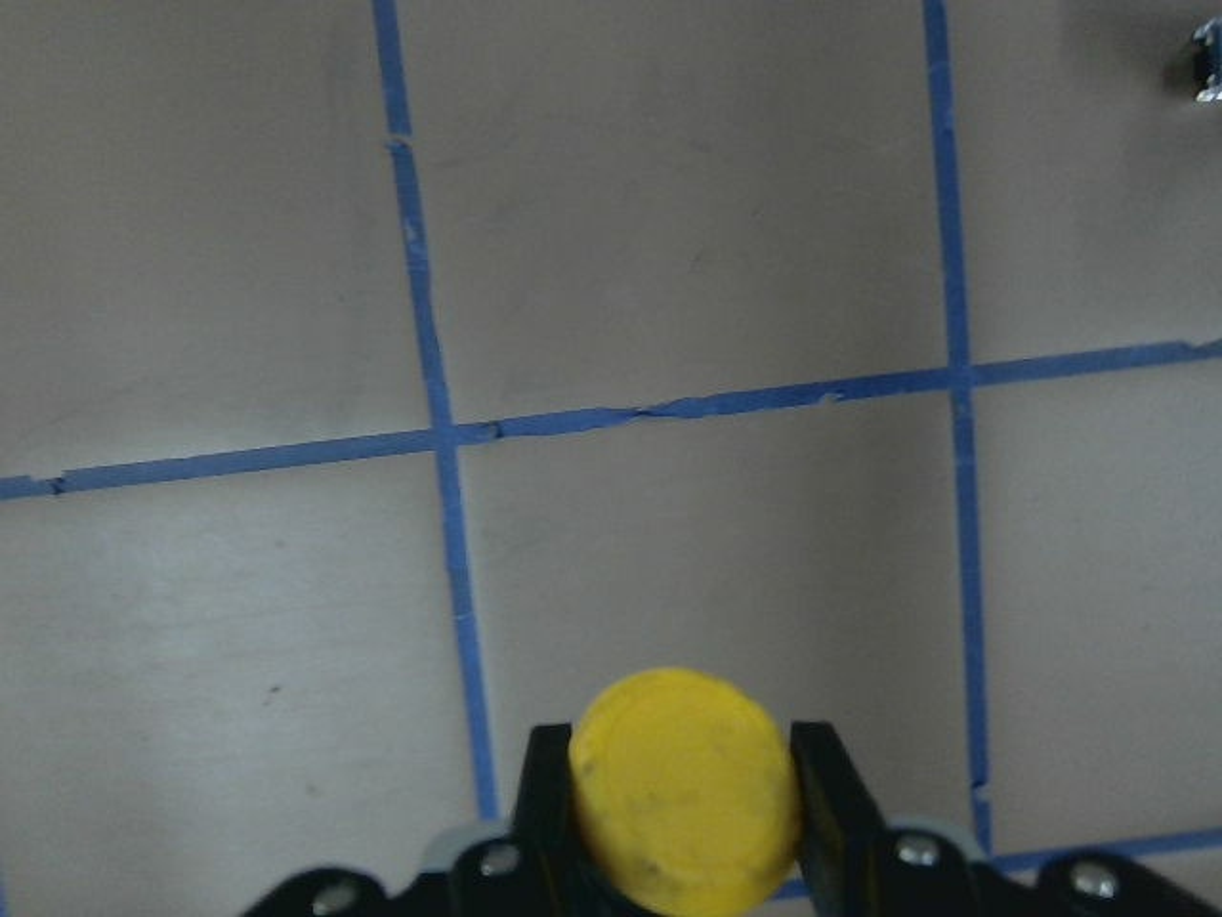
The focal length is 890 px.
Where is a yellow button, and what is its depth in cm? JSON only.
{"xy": [684, 784], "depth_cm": 13.6}
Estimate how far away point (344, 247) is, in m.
0.40
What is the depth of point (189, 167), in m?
0.39
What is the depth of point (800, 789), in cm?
14.5
